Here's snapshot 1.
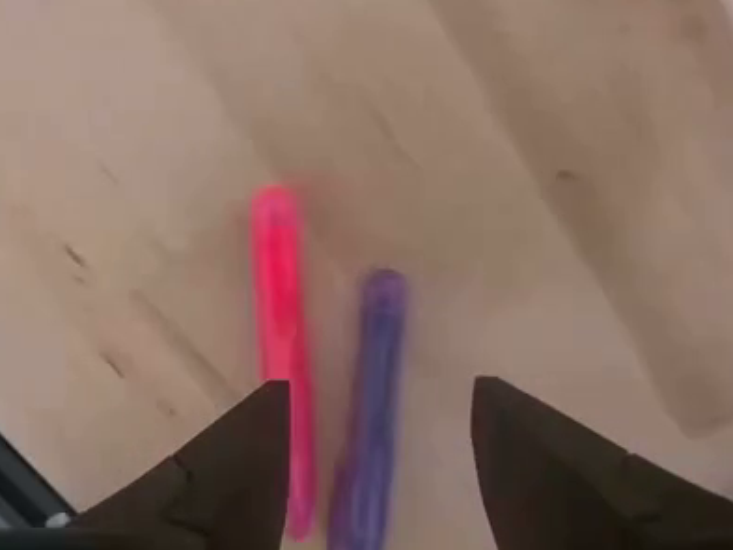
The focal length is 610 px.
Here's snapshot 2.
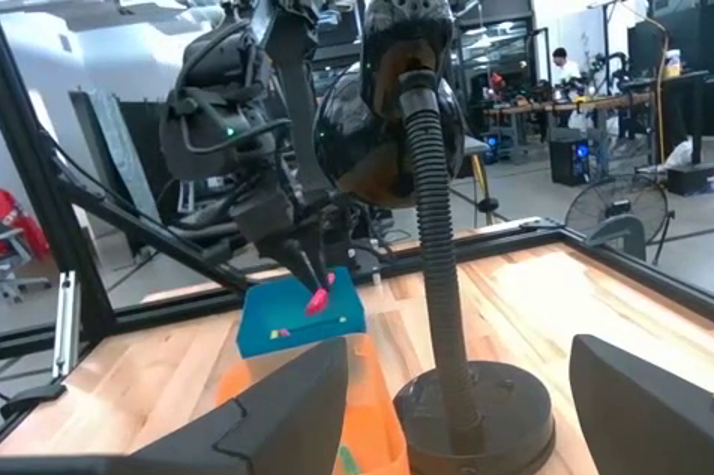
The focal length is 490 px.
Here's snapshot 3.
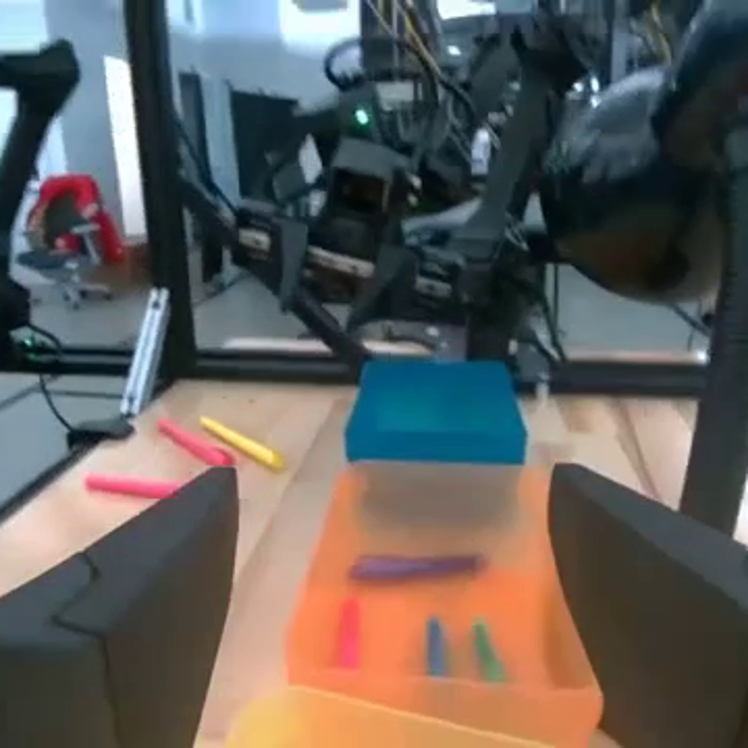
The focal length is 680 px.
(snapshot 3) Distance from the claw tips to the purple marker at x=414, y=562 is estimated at 0.33 m.
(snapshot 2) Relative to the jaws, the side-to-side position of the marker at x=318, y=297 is 0.12 m left.
